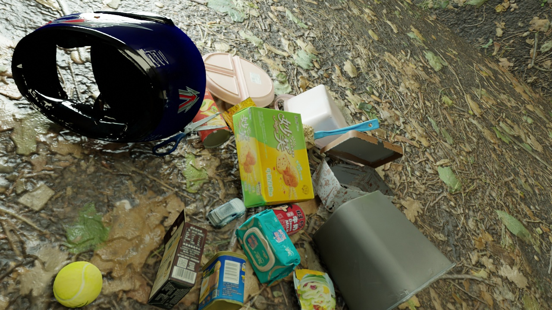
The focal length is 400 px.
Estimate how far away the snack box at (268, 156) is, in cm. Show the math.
Opposite edges: (263, 107), (277, 204)
Physical size ≈ 21.8 cm
Size in pixels = √((277 - 263)² + (204 - 107)²) = 98 px
Distance from the camera = focal length × physical size / size in pixels = 400 × 21.8 / 98 = 89.0 cm
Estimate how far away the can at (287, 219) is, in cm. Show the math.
Opposite edges: (278, 206), (295, 233)
Physical size ≈ 6.9 cm
Size in pixels = √((295 - 278)² + (233 - 206)²) = 32 px
Distance from the camera = focal length × physical size / size in pixels = 400 × 6.9 / 32 = 86.2 cm
